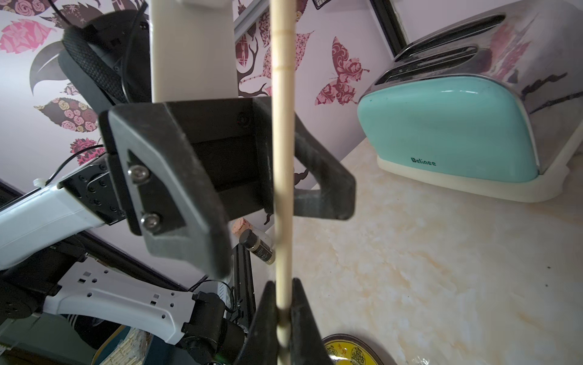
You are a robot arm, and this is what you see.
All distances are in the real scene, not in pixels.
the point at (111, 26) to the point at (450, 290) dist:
443 mm
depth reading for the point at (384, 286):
333 mm
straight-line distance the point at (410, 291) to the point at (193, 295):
376 mm
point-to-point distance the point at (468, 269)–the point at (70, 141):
836 mm
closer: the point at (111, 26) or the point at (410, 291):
the point at (111, 26)
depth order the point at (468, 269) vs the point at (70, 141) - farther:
the point at (70, 141)
